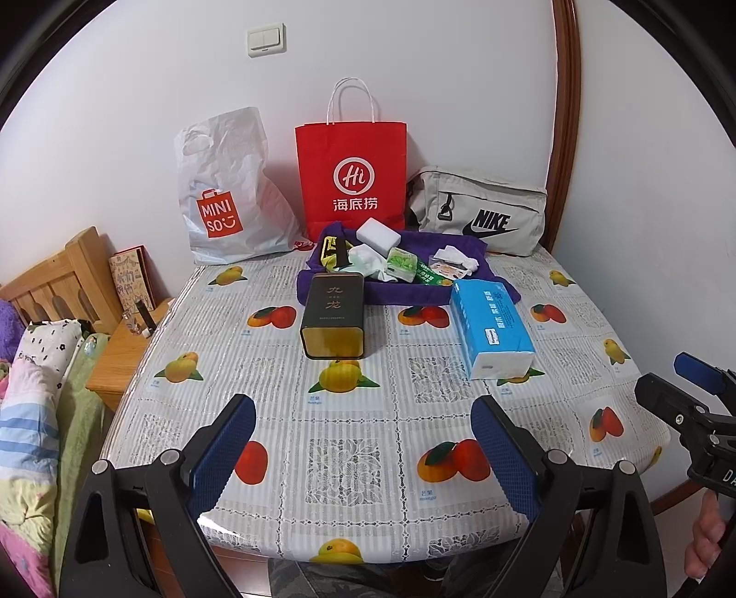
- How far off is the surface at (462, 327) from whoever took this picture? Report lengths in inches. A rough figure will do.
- Approx. 15 in.
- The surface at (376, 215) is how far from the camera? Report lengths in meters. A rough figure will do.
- Approx. 0.61 m.
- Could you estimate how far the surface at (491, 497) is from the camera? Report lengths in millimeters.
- Approx. 234 mm.
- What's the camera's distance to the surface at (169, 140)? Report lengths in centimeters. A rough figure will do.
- Approx. 50 cm.
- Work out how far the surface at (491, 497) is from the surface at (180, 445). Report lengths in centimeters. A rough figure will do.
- Approx. 37 cm.
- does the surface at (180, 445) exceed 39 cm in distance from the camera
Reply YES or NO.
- NO.
